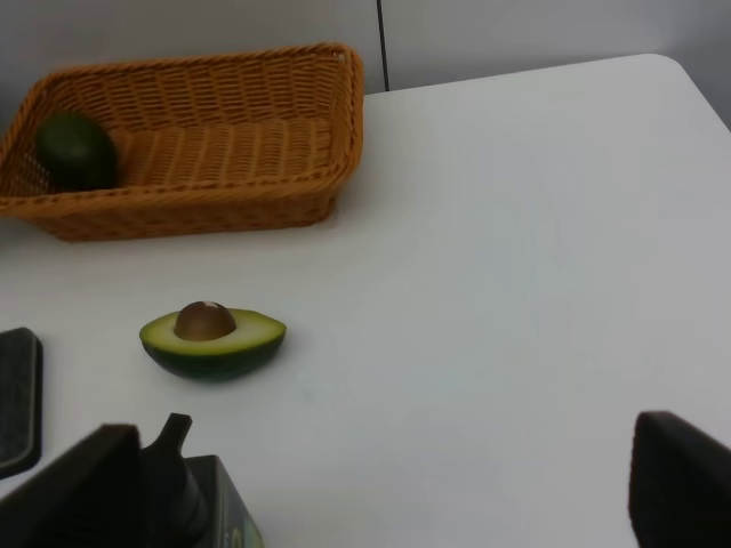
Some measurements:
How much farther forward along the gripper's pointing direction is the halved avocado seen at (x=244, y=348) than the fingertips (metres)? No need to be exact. 0.28 metres
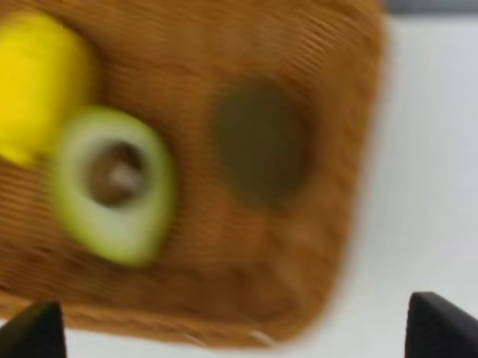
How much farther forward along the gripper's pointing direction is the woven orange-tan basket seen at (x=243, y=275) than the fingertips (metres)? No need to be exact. 0.15 metres
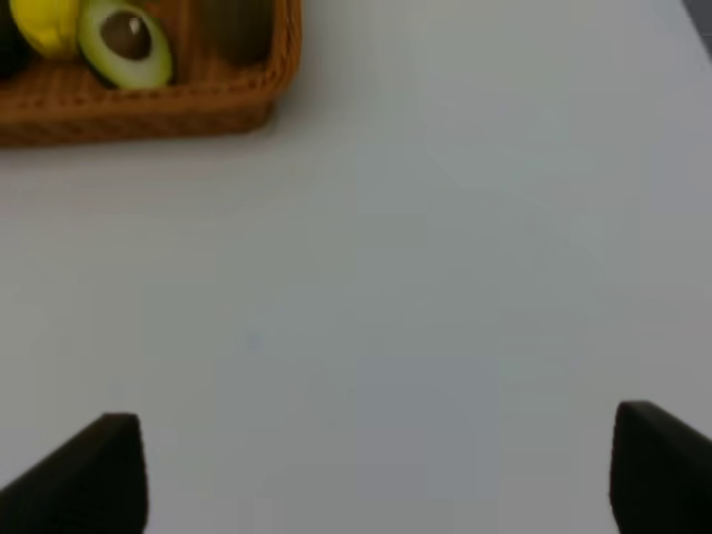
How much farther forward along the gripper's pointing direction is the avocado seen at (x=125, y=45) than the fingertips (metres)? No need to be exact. 0.40 metres
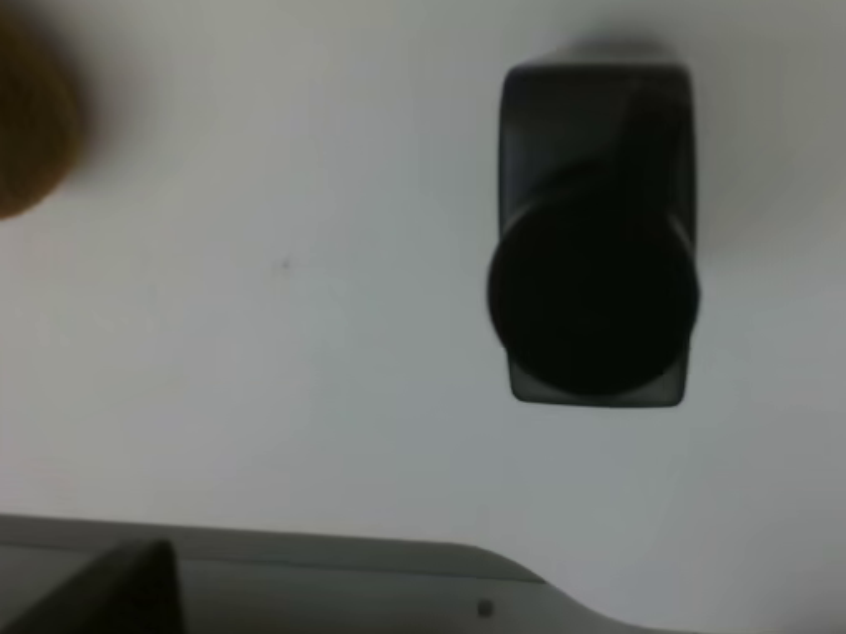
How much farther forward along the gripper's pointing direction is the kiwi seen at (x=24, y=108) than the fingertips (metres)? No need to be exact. 0.17 metres
